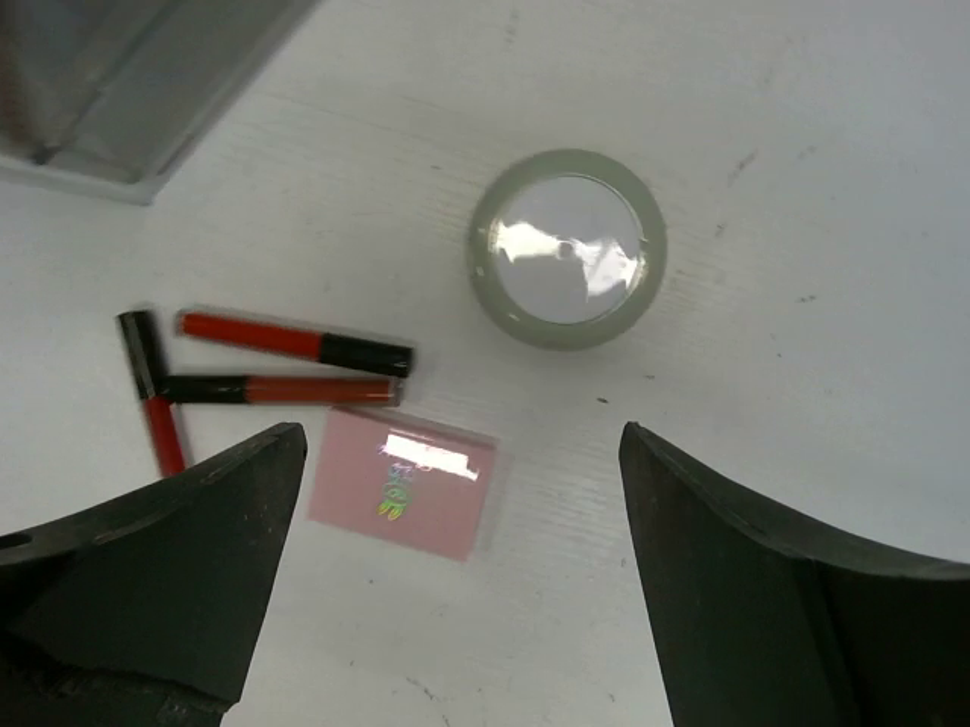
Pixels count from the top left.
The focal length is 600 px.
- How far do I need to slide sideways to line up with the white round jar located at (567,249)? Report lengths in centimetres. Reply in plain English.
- Roughly 3.5 centimeters right for the white round jar located at (567,249).
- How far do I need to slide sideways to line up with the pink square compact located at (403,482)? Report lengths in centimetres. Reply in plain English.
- Roughly 2.9 centimeters left for the pink square compact located at (403,482).
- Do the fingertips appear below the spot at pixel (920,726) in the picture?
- No.
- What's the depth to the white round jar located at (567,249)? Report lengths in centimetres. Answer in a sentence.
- It's roughly 21.4 centimeters from the lens.
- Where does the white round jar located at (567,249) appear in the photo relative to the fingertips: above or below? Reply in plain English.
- The white round jar located at (567,249) appears above the fingertips in the photo.
